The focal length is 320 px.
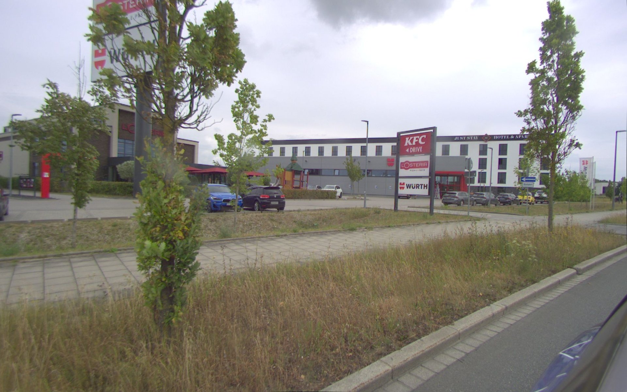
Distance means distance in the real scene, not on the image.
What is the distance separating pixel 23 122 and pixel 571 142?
15956 millimetres

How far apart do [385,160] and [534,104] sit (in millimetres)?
46186

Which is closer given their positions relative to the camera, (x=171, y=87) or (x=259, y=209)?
(x=171, y=87)

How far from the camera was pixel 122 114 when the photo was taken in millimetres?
36567

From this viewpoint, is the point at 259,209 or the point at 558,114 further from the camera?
the point at 259,209

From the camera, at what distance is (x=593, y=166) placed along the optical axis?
44502 mm

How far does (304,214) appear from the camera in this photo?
18377mm

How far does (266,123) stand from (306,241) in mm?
6651

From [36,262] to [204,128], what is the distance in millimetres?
4514

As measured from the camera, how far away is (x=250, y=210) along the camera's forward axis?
1917 cm

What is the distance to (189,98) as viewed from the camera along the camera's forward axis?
3011 millimetres

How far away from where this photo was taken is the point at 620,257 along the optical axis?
7.65 meters

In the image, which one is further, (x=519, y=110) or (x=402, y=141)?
(x=402, y=141)

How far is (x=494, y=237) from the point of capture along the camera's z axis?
28.5ft

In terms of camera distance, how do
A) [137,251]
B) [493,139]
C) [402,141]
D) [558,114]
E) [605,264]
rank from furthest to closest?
[493,139]
[402,141]
[558,114]
[605,264]
[137,251]

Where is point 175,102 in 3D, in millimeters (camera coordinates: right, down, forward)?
(-1249, -810, 3027)

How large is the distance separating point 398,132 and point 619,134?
86.6 ft

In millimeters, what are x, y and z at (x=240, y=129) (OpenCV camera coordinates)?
(-2612, -2295, 12304)

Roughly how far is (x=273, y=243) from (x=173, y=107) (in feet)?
17.0

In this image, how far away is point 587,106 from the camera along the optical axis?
9464mm

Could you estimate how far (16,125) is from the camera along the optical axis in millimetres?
8921

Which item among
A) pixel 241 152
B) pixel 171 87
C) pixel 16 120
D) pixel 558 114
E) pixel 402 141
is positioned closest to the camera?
pixel 171 87

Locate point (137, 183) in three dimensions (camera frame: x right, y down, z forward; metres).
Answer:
(-13.96, -0.73, 26.28)
